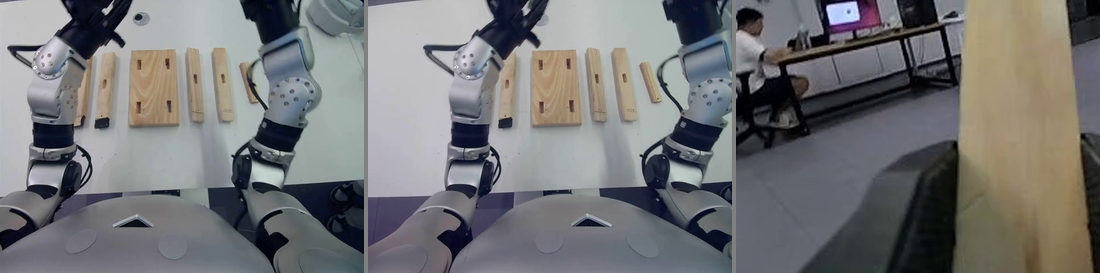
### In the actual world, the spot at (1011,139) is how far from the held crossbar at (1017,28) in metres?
0.030 m

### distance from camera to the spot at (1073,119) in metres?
0.090 m

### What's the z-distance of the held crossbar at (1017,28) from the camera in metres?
0.103 m

